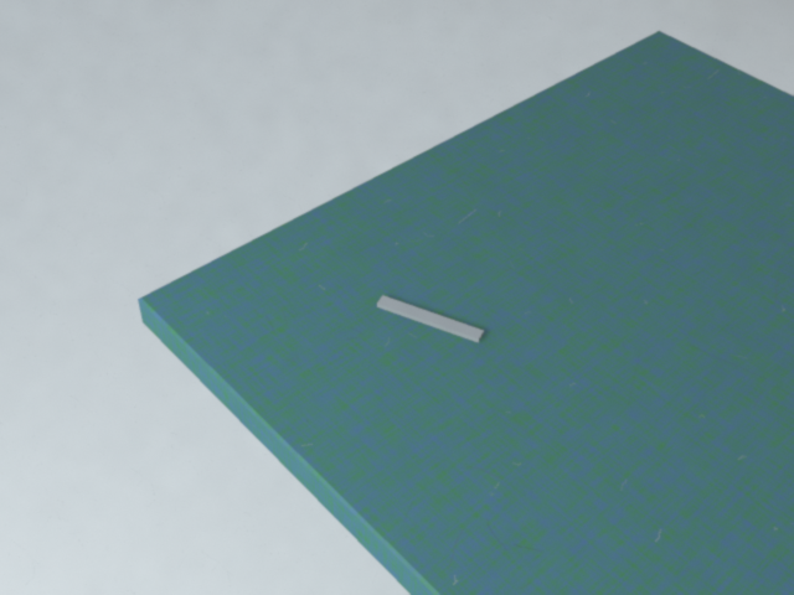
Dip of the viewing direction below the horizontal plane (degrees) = 44
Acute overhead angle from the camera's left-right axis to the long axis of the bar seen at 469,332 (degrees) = 25
